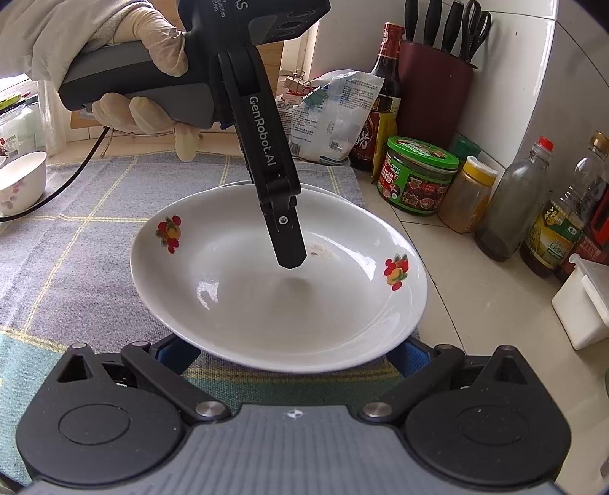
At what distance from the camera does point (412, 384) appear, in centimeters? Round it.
6 centimeters
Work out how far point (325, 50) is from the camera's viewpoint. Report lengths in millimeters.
386 millimeters
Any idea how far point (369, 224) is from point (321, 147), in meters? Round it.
0.24 meters
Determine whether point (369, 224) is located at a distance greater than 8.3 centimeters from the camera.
Yes
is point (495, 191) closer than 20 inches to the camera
Yes
